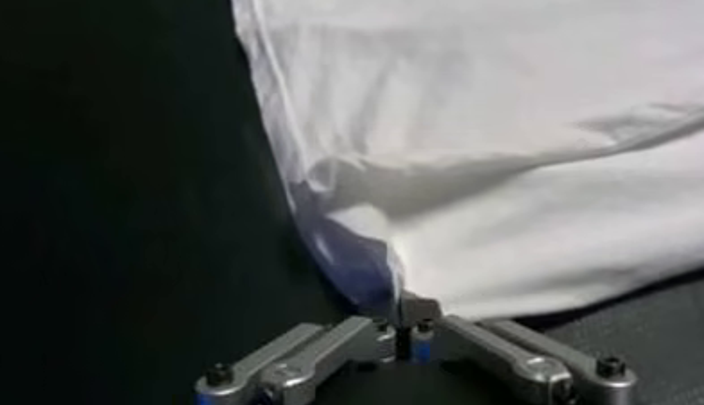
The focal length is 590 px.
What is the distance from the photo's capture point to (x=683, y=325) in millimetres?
233

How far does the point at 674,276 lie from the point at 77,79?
13.66 inches

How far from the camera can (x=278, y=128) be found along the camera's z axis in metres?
0.311

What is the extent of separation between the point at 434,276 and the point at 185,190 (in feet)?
0.439

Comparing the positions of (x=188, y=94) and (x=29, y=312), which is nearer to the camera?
(x=29, y=312)

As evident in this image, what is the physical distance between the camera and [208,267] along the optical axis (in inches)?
10.79

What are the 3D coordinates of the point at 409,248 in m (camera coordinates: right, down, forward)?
(0.026, 0.020, 0.265)

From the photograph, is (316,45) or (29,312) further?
(316,45)

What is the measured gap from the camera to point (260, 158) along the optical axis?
0.309 m

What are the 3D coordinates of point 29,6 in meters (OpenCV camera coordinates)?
(-0.228, -0.139, 0.414)

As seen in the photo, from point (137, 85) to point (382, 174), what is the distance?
17.5 cm

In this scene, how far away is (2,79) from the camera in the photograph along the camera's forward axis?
1.213ft

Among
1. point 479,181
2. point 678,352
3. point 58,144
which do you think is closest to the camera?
point 678,352

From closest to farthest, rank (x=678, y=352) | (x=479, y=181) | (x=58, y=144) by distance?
(x=678, y=352) → (x=479, y=181) → (x=58, y=144)

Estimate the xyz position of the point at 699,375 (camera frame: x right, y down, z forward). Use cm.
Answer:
(13.3, 6.6, 22.3)

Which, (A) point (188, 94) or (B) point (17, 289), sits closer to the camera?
(B) point (17, 289)

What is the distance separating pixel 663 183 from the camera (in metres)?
0.268

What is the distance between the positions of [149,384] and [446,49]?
0.725 feet

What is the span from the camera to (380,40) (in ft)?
1.089

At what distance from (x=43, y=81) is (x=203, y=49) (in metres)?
0.100

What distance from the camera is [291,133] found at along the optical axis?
302 millimetres

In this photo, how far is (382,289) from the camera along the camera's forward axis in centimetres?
25.8

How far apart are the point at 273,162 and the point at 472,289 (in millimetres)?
121
